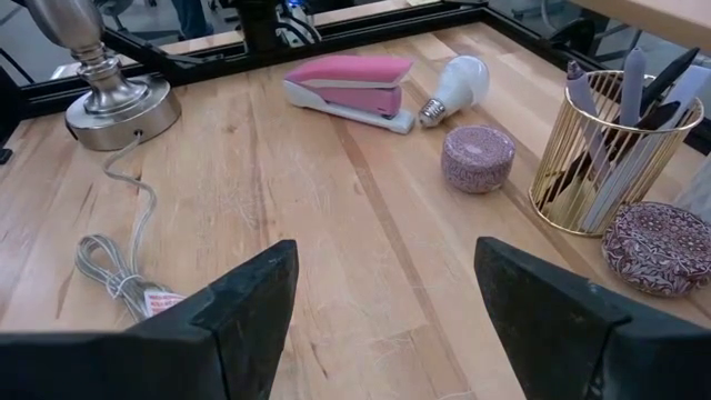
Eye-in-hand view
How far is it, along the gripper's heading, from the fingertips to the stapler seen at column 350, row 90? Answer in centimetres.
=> 31.4 centimetres along the approach axis.
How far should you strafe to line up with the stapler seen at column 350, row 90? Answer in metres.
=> 0.015 metres left or so.
